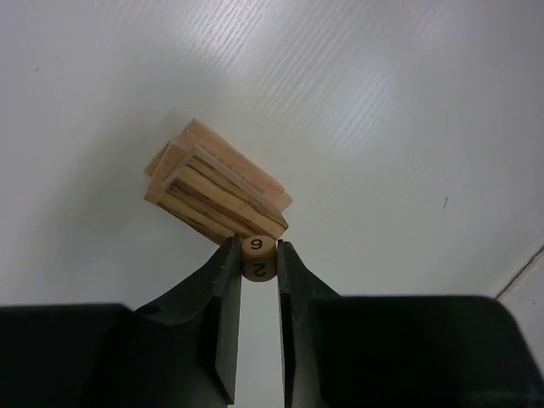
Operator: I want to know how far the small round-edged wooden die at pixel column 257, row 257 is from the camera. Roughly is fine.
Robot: Looks like 140 millimeters.
